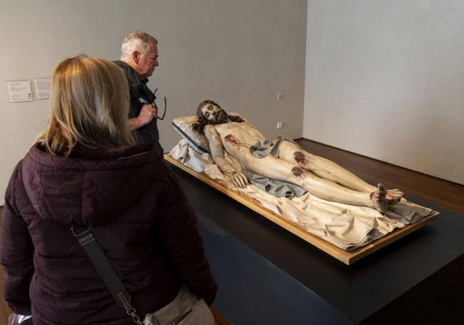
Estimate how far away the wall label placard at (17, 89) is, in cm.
360.7
